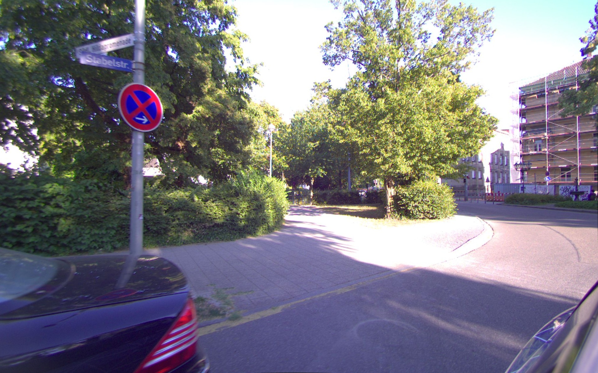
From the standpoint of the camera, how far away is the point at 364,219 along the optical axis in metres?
14.2

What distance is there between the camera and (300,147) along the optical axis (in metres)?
24.0

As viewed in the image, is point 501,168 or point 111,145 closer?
point 111,145

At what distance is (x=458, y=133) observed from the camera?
12.8m

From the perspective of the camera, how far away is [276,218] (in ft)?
38.6

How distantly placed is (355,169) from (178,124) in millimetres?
7962

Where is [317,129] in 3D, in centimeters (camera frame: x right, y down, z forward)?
(178, -405, 2438)

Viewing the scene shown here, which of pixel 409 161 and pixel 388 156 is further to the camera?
pixel 409 161

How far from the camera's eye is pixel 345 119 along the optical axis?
46.7 feet

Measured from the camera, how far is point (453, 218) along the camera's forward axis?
1416 centimetres

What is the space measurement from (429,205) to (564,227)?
182 inches

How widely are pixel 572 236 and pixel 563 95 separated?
22.2 m

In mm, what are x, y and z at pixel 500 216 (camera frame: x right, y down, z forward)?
(11093, 1747, 16680)

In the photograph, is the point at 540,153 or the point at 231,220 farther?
the point at 540,153

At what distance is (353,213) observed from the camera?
57.2ft

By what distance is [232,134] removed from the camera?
11.4 metres

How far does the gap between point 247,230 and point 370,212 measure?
1006 cm

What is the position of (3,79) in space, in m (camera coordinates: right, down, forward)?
(-5.63, -1.93, 5.96)

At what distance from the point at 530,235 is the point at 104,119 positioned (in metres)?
19.2

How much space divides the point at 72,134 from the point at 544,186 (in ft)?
139

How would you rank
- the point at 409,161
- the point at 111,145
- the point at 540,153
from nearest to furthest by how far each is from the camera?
the point at 111,145
the point at 409,161
the point at 540,153

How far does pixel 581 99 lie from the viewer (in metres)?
23.9

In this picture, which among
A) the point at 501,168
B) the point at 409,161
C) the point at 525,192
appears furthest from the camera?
the point at 501,168
